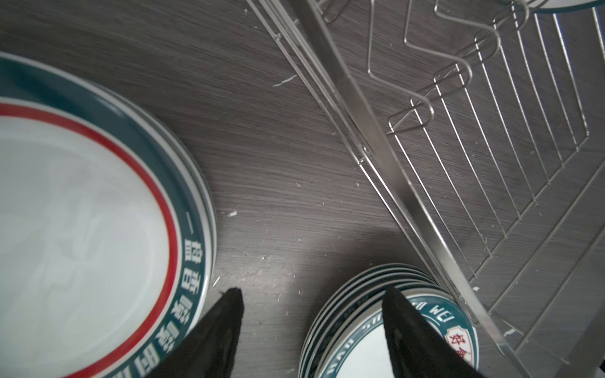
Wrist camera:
**The rack at pixel column 509, row 180: which way does the large plate at pixel column 106, row 238 have to move to get there, right or left?**
right

**Moving the rack at pixel column 509, row 180 so it sits at the large plate at pixel column 106, row 238: farther from the camera, or closer to the camera?**
closer

**Which direction in the image, down or up, should the large plate at pixel column 106, row 238 be moved toward the rack at pixel column 509, row 180?**
up

